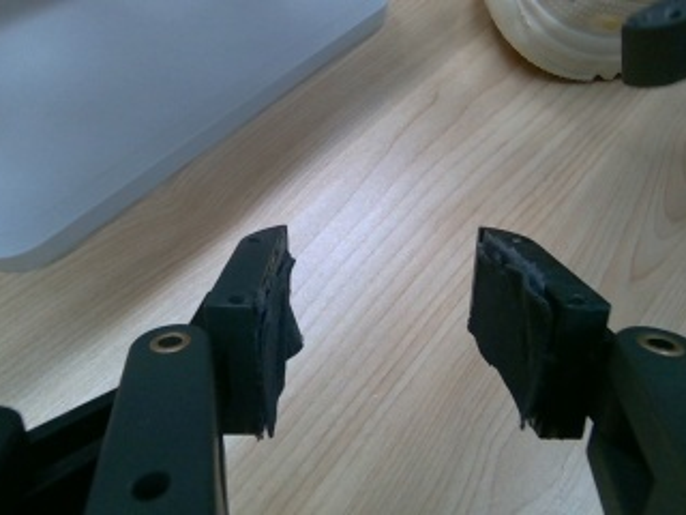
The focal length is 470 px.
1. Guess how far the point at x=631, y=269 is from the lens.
0.217 metres
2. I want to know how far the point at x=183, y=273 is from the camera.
0.181 metres
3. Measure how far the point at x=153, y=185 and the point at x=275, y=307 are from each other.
0.129 metres
